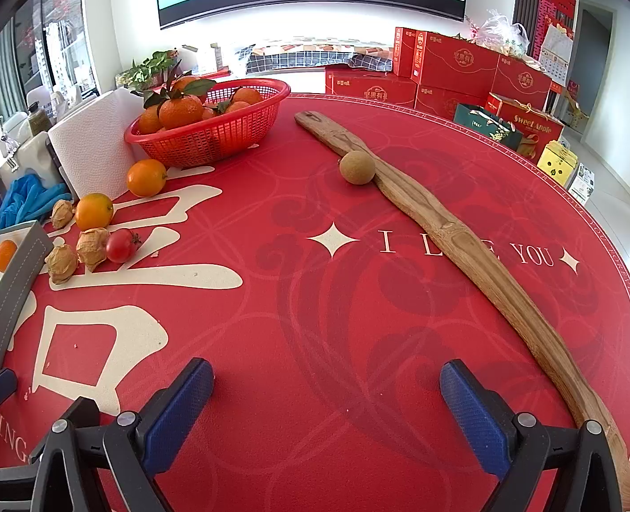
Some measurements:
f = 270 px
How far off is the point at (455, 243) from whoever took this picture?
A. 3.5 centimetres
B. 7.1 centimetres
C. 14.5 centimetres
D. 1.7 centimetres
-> C.
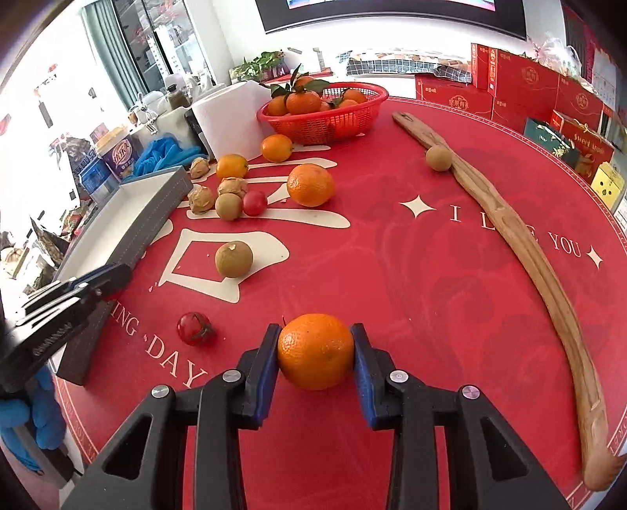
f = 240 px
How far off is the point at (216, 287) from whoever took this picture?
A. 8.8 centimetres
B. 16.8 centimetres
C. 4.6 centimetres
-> B.
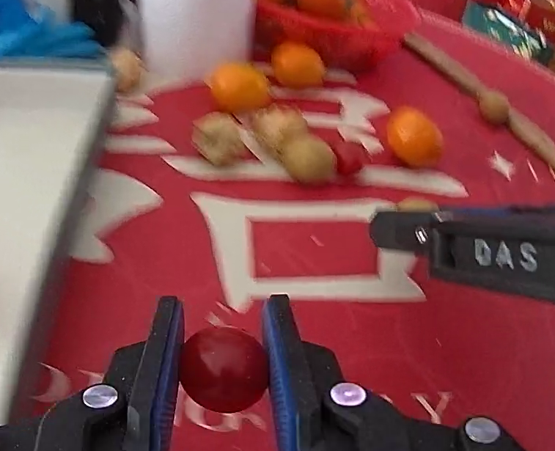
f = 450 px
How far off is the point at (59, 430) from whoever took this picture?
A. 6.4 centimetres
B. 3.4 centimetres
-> A.
